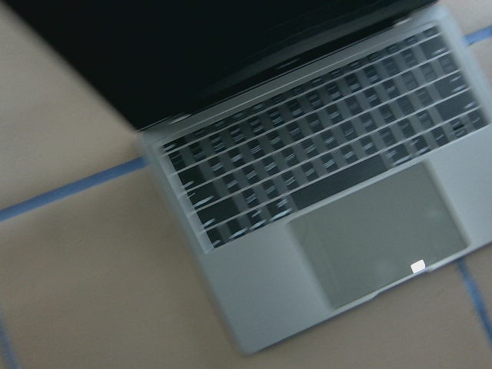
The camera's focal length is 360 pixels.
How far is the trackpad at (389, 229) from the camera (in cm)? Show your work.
Physical size ≈ 12.9 cm
Endpoints: (312, 265), (444, 205)
Apparent size = √((444 − 312)² + (265 − 205)²) = 145 px
Distance = focal length × physical size ÷ apparent size = 360 × 12.9 ÷ 145 = 32.0 cm
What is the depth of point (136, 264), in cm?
31.2
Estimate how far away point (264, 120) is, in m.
0.32
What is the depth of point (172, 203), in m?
0.31
